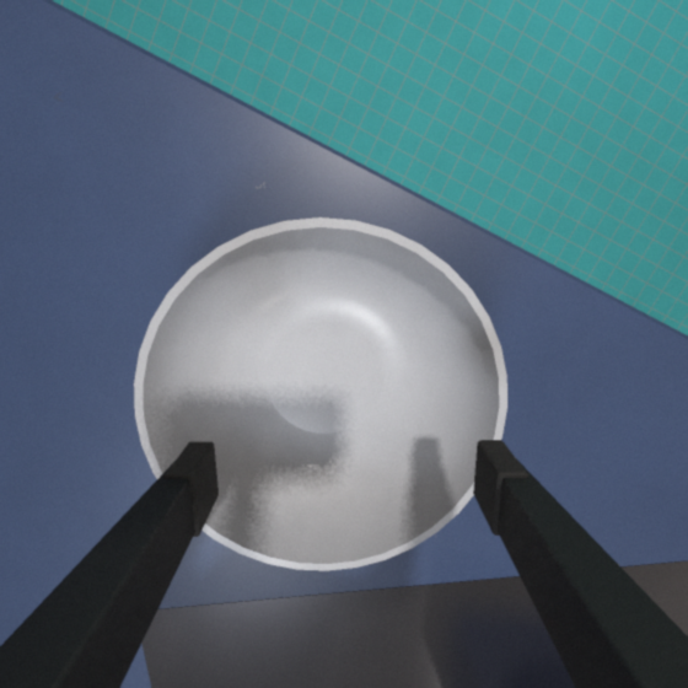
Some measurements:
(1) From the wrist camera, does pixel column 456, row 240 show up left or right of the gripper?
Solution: Right!
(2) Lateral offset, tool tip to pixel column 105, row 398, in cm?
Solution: 11.0 cm to the left.
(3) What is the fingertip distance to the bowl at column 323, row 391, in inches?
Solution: My estimate: 2.7 in.
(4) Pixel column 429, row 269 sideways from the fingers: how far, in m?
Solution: Should be 0.030 m to the right.
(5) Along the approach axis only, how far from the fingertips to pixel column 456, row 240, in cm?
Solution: Approximately 7.6 cm.
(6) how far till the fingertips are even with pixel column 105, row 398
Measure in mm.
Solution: Around 67 mm to go.
